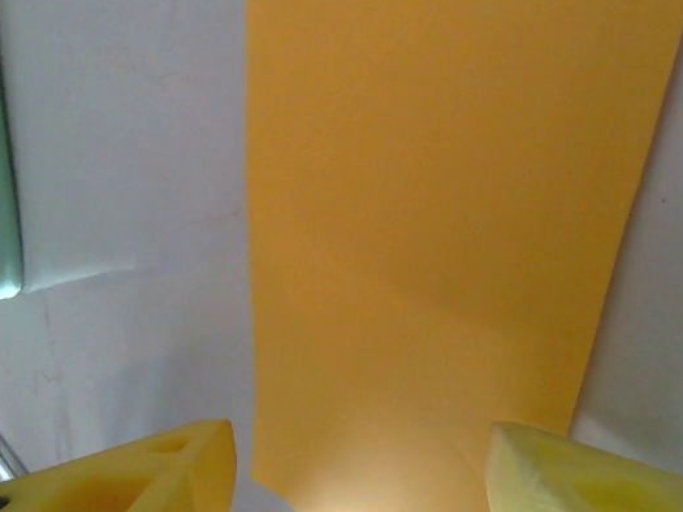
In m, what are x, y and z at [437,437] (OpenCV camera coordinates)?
(0.024, 0.045, 0.126)

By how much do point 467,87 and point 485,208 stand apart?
24 mm

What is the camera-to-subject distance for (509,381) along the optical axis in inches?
4.26

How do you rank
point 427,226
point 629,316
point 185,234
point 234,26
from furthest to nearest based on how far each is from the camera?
1. point 185,234
2. point 234,26
3. point 427,226
4. point 629,316

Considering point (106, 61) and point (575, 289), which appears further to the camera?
point (106, 61)

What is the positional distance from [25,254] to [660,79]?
1.115 feet

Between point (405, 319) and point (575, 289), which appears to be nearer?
point (575, 289)

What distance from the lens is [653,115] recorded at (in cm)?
8.0

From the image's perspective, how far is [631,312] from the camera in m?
0.089

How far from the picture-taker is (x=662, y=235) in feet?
0.272

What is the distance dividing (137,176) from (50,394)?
235 mm

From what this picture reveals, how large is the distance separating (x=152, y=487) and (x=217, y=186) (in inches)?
4.38

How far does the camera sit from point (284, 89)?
5.28 inches

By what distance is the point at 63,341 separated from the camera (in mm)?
306

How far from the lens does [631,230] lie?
0.086 m

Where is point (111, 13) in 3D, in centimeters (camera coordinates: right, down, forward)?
(-8.2, -8.7, 18.4)

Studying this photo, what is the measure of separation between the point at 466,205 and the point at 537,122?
0.072 ft

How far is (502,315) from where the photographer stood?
0.106m

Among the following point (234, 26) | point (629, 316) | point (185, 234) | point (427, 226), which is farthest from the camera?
point (185, 234)

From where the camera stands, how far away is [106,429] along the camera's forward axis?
29.1 cm

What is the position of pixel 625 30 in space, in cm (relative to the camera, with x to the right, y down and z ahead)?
(4.5, -3.6, 8.0)

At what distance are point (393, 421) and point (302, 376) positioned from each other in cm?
3.5

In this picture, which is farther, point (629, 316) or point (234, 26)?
point (234, 26)
